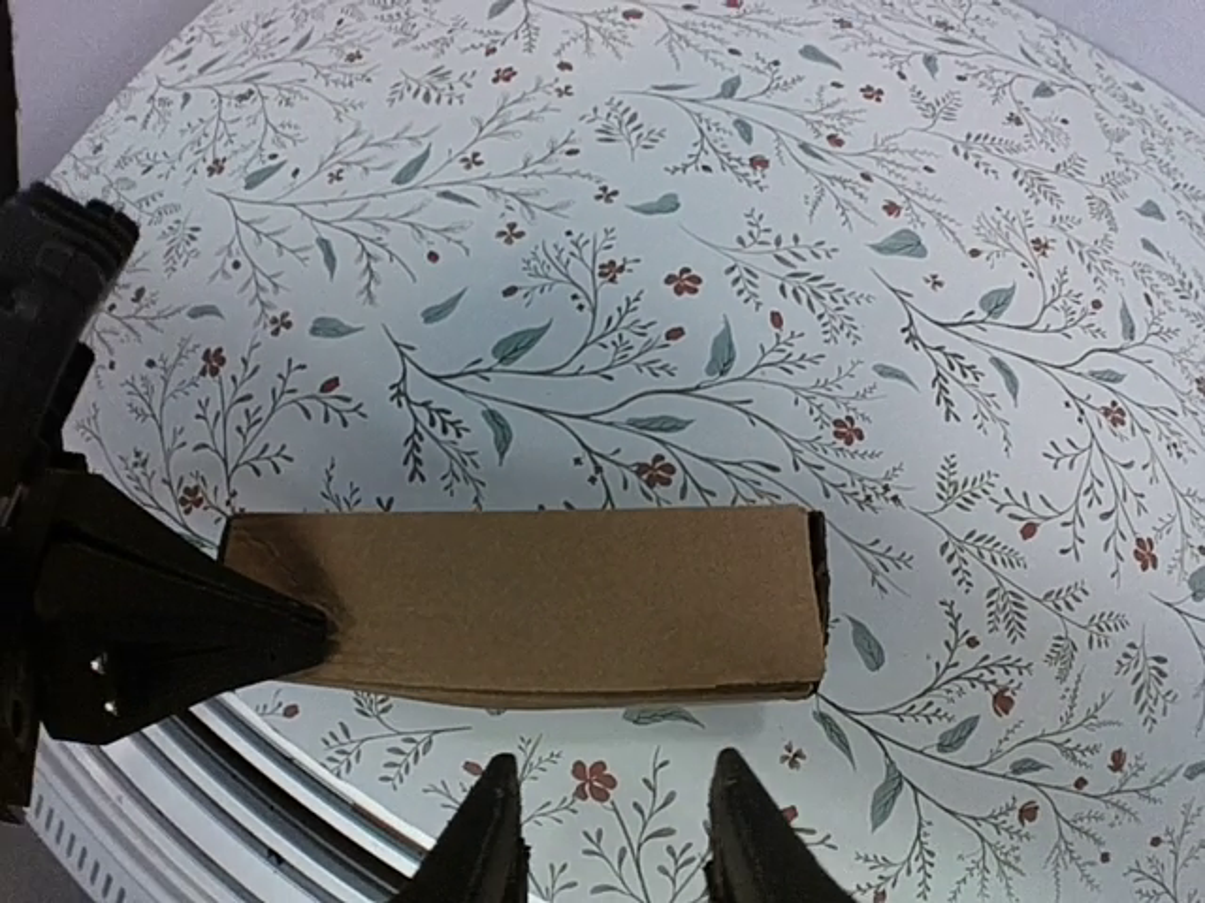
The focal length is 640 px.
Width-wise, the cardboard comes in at 5.3 centimeters.
